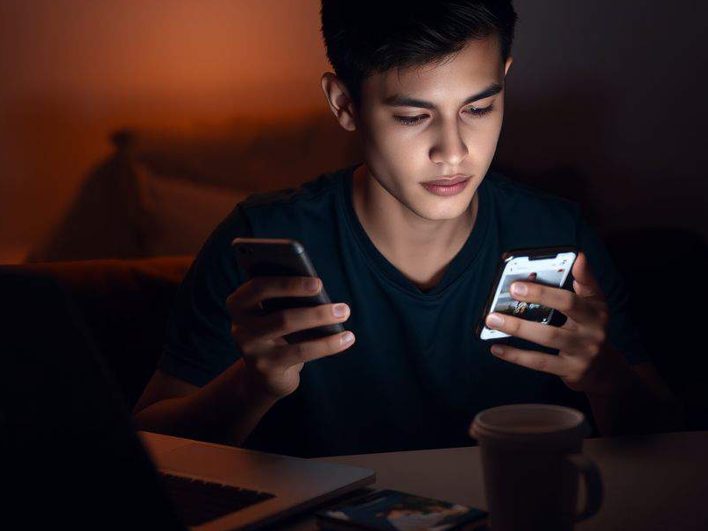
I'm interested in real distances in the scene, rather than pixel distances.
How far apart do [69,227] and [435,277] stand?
138 cm

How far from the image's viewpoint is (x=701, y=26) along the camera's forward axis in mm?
2483

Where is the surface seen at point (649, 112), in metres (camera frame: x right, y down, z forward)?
(0.85, -0.44, 2.51)

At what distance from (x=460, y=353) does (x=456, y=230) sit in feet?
0.70

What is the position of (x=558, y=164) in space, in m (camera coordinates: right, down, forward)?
(0.58, -0.29, 2.50)

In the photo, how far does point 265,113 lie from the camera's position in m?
2.39

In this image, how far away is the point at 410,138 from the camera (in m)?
1.34

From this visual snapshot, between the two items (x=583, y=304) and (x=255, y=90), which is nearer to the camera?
(x=583, y=304)

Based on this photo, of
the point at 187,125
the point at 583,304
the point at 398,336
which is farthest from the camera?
the point at 187,125

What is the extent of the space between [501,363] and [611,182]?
1182mm

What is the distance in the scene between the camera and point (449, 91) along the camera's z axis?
4.25ft

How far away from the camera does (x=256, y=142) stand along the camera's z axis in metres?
2.21

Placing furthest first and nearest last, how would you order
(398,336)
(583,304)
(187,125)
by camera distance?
(187,125) → (398,336) → (583,304)

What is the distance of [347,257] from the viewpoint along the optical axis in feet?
4.93

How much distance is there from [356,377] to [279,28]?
50.6 inches

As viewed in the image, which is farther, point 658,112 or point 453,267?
point 658,112

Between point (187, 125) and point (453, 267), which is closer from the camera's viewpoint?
point (453, 267)

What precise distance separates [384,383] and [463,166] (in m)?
0.41

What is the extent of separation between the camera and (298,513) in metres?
0.85

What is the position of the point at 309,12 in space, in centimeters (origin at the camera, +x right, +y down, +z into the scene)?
(-12, -70, 244)

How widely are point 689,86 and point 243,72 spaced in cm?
127

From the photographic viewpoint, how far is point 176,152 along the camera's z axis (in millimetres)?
2223

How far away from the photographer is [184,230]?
2.18 meters
